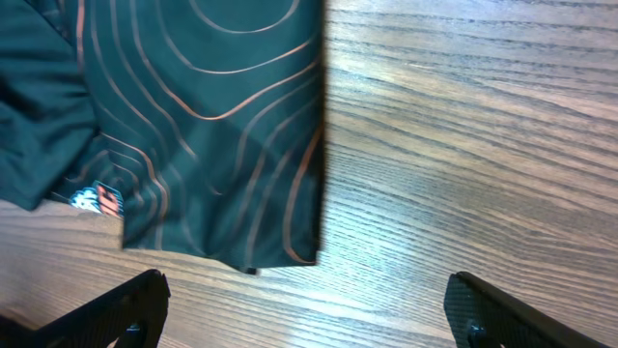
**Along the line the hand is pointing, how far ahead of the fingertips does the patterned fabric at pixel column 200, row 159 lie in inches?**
Something like 5.0 in.

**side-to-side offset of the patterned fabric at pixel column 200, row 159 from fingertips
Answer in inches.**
Around 2.9 in to the left.

